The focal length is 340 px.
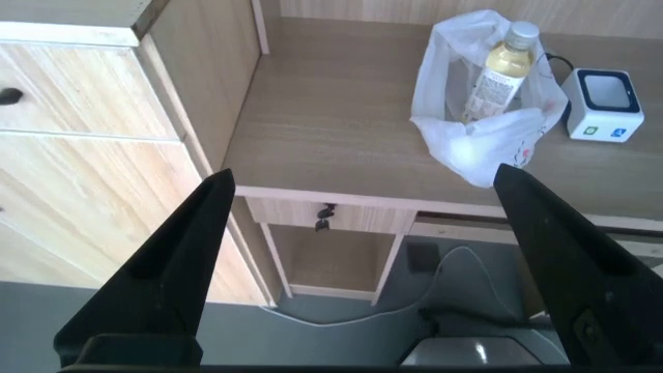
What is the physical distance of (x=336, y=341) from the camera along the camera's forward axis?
42.44 inches

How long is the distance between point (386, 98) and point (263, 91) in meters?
0.231

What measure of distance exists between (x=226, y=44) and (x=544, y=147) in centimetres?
54.6

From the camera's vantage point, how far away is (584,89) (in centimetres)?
57.4

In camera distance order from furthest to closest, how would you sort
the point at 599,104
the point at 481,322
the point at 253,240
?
the point at 481,322, the point at 253,240, the point at 599,104

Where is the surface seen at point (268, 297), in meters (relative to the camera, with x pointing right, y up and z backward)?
(-0.187, -0.310, -1.039)

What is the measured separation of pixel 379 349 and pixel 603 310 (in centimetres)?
108.9

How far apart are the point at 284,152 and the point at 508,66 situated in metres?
0.355

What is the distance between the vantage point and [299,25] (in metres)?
0.777

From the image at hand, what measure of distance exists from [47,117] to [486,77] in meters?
0.589

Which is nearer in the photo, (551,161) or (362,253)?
(551,161)

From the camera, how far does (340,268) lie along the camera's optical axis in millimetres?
1097

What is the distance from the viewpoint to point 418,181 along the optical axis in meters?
0.538

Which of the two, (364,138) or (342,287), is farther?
(342,287)

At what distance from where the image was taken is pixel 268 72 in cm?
68.1

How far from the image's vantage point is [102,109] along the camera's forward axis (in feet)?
1.296

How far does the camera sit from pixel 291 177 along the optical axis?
537 millimetres

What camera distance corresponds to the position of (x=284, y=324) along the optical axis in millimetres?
1104

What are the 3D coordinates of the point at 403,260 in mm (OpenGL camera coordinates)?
(256, -234, -1227)

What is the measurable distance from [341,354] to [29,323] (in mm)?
1011

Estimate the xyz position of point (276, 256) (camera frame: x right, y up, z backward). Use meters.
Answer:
(-0.135, -0.152, -0.849)

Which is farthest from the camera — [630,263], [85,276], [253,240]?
[85,276]

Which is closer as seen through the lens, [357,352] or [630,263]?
[630,263]
